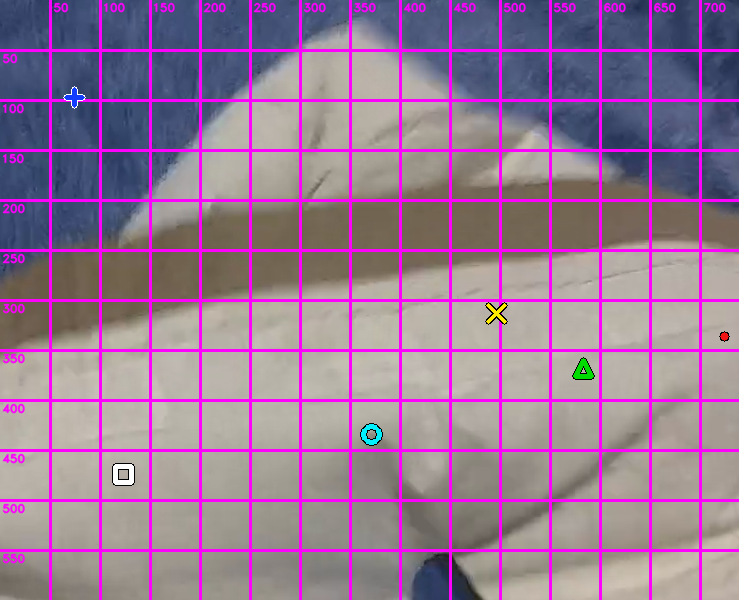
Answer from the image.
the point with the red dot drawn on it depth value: 13 cm
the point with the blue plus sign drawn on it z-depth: 29 cm
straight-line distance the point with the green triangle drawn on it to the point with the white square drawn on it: 8 cm
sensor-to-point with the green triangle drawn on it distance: 11 cm
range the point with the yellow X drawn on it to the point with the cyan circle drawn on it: 3 cm
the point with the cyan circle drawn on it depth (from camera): 10 cm
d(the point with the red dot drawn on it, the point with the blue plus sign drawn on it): 29 cm
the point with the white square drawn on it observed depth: 10 cm
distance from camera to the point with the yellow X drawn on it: 12 cm
